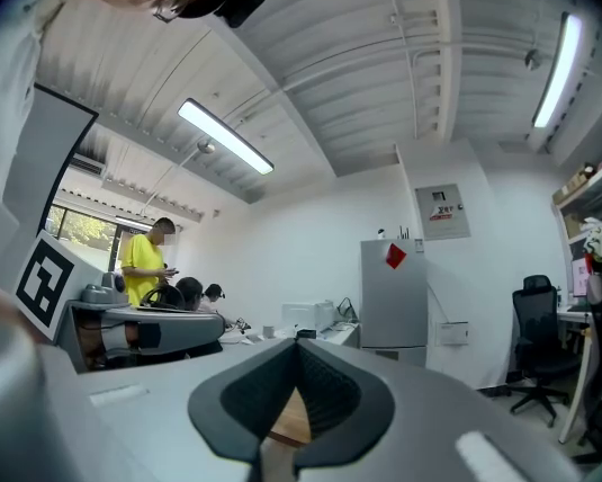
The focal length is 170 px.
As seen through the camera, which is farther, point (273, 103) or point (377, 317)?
point (273, 103)

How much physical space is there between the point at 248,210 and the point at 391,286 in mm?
2706

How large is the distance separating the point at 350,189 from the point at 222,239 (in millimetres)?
2563

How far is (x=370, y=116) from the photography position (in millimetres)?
1611

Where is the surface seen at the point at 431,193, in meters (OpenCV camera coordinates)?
(1.364, -0.520, 1.514)

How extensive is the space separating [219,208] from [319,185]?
7.779 ft

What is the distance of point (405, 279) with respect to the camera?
1.148m

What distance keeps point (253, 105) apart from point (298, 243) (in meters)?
1.759

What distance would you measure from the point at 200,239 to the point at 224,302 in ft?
5.783

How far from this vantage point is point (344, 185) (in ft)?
7.500

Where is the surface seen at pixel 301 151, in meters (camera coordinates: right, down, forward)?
(0.002, -1.203, 2.158)

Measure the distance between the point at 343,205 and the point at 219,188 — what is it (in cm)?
195.0

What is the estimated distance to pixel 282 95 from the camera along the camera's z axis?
49.23 inches

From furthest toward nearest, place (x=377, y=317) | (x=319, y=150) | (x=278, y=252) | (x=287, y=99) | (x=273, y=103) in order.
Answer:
(x=278, y=252) → (x=319, y=150) → (x=273, y=103) → (x=287, y=99) → (x=377, y=317)

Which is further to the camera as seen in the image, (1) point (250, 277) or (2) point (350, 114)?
(1) point (250, 277)

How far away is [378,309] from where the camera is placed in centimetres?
115.2

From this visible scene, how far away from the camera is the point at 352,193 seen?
2.199 m

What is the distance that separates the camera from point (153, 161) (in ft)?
6.687

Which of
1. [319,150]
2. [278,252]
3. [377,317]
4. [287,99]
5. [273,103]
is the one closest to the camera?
[377,317]

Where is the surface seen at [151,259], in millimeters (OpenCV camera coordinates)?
(-1403, 153, 1280)

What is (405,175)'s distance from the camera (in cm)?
173.9

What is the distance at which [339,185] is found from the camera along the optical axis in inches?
91.68

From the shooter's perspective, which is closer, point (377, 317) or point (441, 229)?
point (377, 317)
